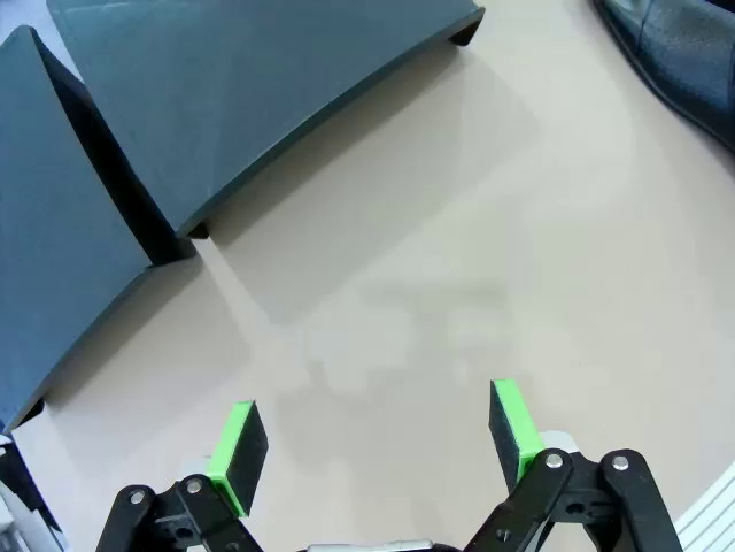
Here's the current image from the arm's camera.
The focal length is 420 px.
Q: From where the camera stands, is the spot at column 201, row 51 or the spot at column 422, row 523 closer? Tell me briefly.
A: Should be the spot at column 201, row 51.
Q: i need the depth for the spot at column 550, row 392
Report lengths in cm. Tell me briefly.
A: 23cm.
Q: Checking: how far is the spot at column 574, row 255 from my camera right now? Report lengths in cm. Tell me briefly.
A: Looks like 24cm.
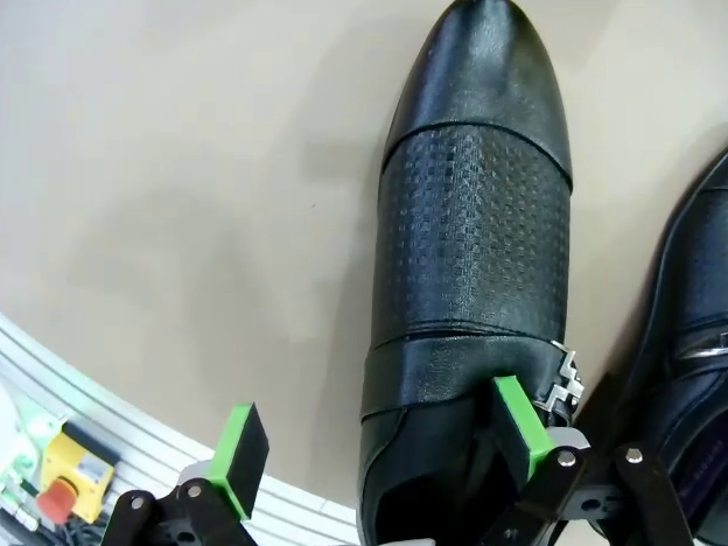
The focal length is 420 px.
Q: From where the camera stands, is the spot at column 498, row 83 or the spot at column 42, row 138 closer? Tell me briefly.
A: Should be the spot at column 498, row 83.
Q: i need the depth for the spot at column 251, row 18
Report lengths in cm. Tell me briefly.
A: 17cm.
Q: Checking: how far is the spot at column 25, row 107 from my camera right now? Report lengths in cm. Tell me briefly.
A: Looks like 17cm.
